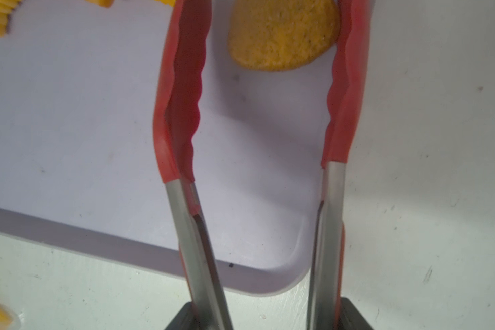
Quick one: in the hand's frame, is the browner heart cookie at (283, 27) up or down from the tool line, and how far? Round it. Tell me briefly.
It's 10 cm up.
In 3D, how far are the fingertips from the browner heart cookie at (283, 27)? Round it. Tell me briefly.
The browner heart cookie at (283, 27) is 12 cm away.
